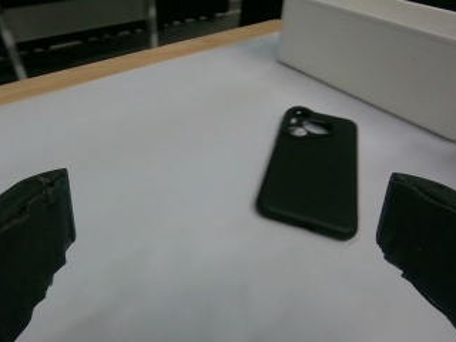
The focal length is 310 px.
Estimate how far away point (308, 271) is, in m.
0.211
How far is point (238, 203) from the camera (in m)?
0.255
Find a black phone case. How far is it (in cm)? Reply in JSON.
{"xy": [308, 190], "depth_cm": 25.3}
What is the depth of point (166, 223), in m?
0.238
